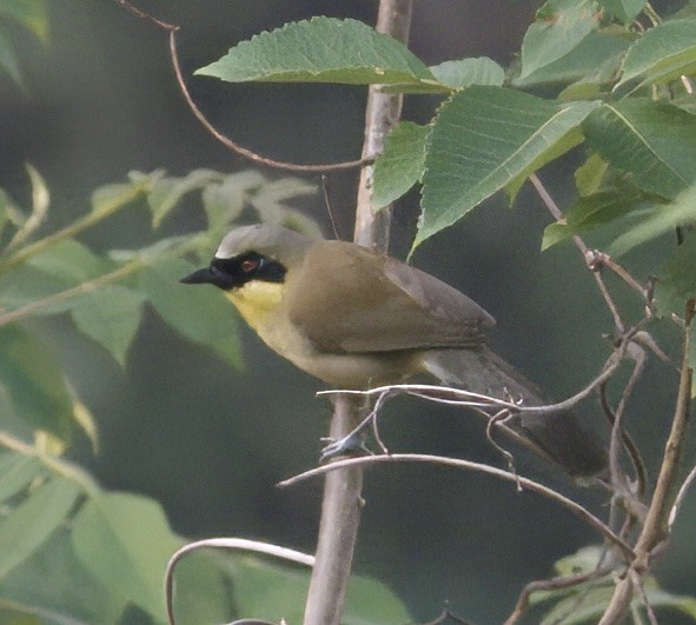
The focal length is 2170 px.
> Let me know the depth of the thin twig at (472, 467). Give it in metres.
0.992
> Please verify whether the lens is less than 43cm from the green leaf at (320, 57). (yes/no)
No.
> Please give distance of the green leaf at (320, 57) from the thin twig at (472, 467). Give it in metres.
0.199
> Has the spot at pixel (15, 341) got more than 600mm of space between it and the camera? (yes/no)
Yes.
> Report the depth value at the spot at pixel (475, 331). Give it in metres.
1.460
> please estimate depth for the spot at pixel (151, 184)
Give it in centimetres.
136.5
